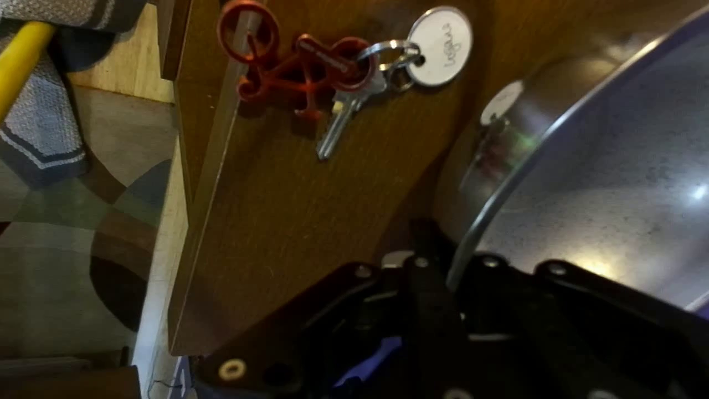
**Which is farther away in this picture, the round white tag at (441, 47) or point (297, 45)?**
the round white tag at (441, 47)

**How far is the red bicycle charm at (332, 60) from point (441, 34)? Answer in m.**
roughly 0.051 metres

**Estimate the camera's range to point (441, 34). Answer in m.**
roughly 0.171 metres

